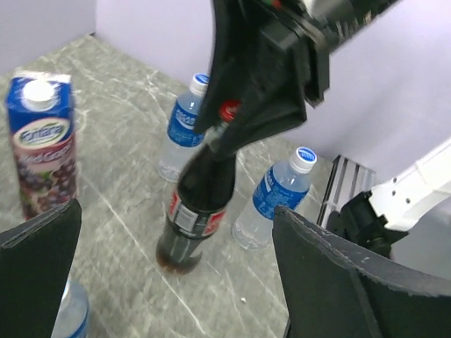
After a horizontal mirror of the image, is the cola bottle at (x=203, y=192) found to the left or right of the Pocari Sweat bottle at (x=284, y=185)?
right
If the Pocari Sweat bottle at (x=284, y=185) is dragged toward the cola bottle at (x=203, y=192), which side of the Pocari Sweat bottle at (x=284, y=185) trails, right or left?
right
